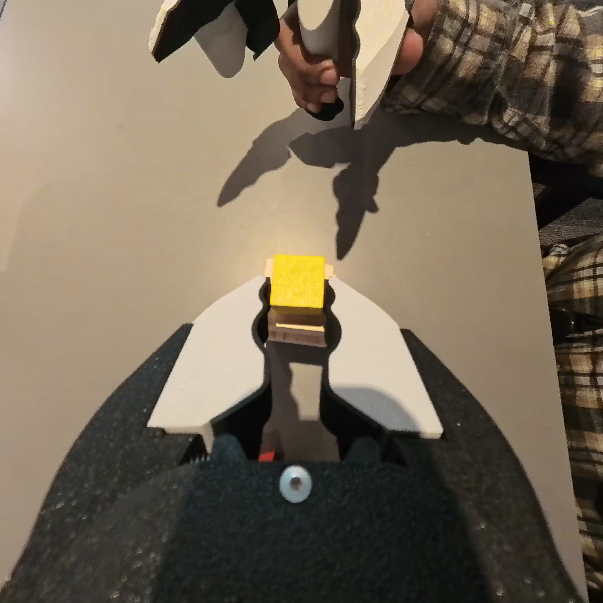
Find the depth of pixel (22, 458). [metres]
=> 0.212 m from the camera.
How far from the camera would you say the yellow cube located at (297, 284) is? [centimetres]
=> I'd say 12.4 cm.
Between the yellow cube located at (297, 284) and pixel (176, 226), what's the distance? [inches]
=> I get 7.3 in.
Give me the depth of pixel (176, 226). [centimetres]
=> Its depth is about 25.2 cm.
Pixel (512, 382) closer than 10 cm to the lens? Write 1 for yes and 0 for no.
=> 0
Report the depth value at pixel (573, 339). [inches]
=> About 10.4 in.
